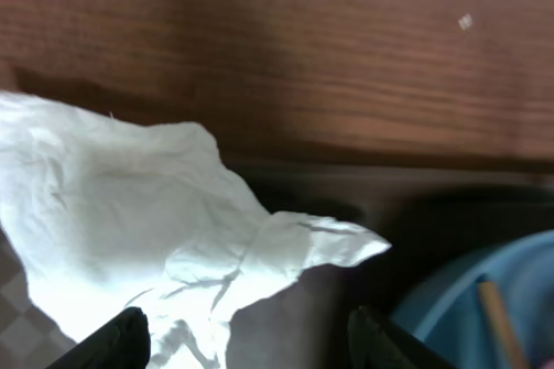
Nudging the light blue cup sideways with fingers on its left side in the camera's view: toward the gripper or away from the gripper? Away from the gripper.
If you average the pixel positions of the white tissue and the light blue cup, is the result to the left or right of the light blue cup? Left.
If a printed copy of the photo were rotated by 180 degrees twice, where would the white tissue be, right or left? Left.
